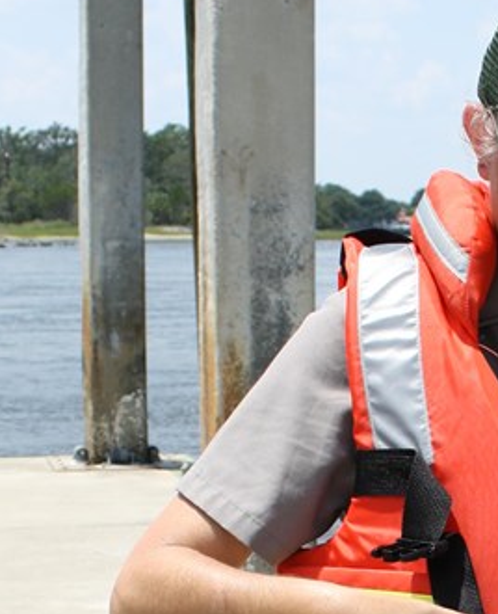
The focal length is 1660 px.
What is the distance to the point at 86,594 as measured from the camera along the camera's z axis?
642 cm

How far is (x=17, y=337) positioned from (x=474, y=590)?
30.7 metres

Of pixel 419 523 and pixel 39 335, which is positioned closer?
pixel 419 523

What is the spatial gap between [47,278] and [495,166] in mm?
56242

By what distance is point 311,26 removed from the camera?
5679mm

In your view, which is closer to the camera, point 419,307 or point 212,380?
point 419,307

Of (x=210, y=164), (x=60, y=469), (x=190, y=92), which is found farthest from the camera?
(x=60, y=469)

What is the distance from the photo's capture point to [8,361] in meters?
27.1

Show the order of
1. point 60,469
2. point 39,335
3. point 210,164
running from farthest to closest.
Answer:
1. point 39,335
2. point 60,469
3. point 210,164

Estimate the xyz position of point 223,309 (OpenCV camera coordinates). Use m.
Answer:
(-0.08, 0.01, 5.68)

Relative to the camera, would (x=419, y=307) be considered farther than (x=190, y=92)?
No

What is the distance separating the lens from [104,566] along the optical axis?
693 cm

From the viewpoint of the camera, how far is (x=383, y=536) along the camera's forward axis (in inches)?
62.2

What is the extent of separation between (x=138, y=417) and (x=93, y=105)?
2.01 metres

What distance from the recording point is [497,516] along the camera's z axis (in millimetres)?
1563

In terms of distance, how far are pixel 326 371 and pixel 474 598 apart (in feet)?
0.89

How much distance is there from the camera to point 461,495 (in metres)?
1.58

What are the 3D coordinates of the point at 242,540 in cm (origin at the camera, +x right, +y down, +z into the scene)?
(-1, 23, 161)

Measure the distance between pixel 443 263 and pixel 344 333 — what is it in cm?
13

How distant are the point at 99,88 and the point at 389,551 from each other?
356 inches

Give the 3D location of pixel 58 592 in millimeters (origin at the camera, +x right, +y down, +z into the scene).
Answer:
(-736, 1106, 6463)

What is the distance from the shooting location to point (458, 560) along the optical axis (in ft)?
5.16

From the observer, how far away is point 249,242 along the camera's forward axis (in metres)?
5.65
